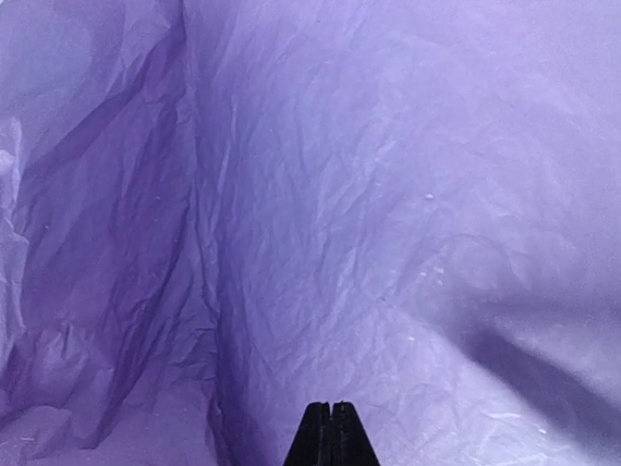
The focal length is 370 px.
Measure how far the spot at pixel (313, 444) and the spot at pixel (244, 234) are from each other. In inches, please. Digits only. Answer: 5.4
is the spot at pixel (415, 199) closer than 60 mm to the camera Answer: No.
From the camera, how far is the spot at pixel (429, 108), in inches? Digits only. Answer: 4.1
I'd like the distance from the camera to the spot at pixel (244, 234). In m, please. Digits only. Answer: 0.196
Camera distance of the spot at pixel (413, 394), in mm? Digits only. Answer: 119
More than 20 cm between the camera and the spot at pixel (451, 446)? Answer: No.
